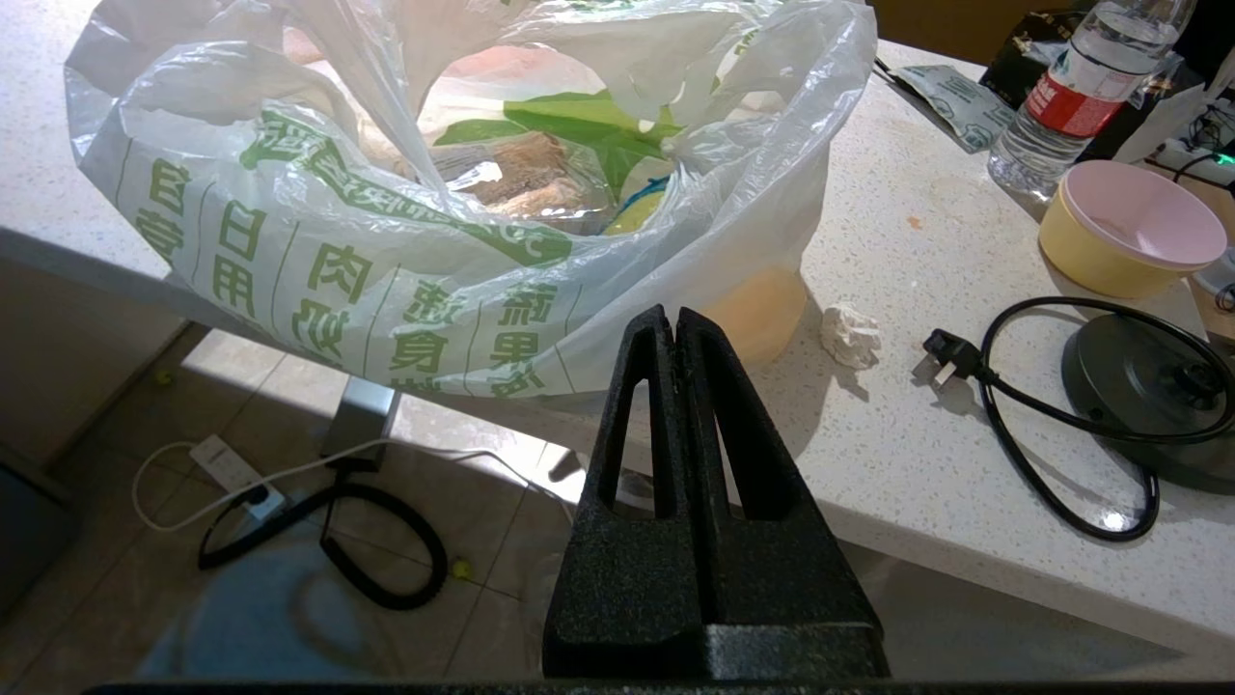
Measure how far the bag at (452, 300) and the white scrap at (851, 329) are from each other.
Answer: 10.4 inches
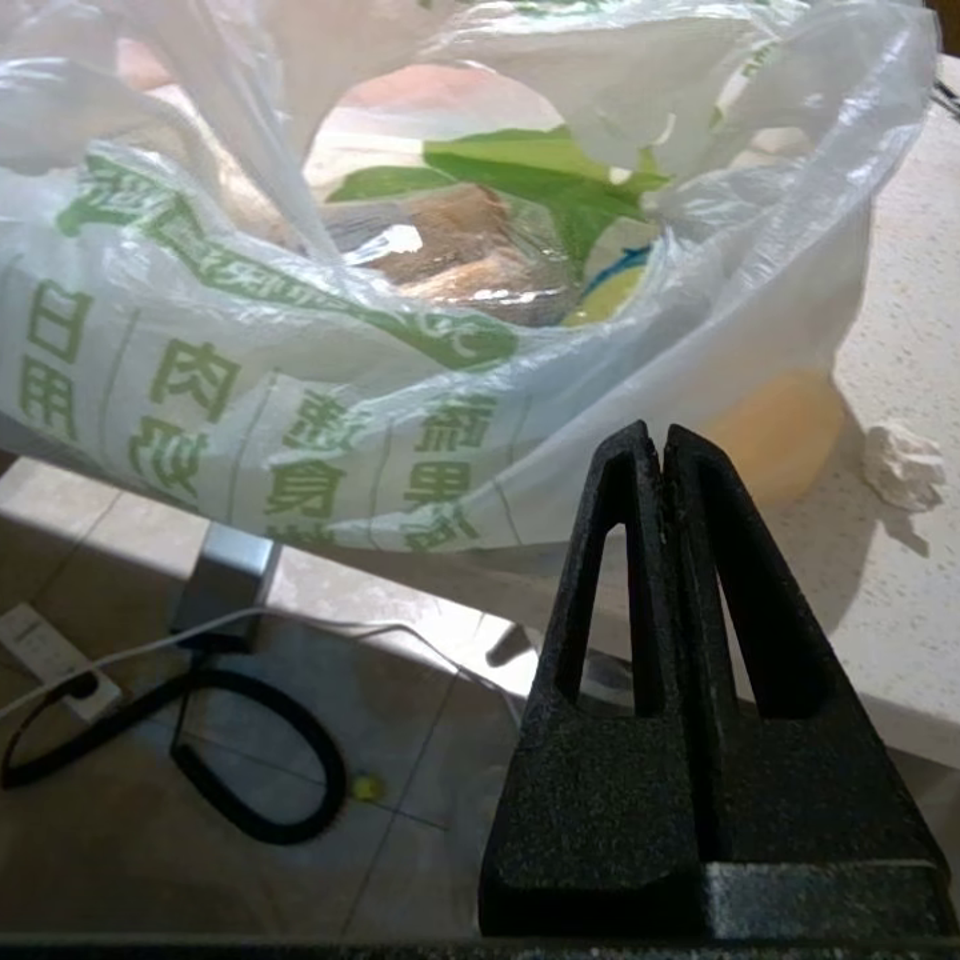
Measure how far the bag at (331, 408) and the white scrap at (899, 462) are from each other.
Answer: 10.7 inches
